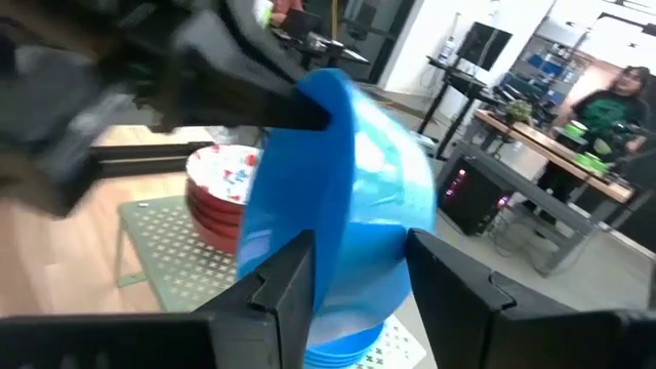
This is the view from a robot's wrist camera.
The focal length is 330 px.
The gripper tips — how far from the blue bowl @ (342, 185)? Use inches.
0.8 in
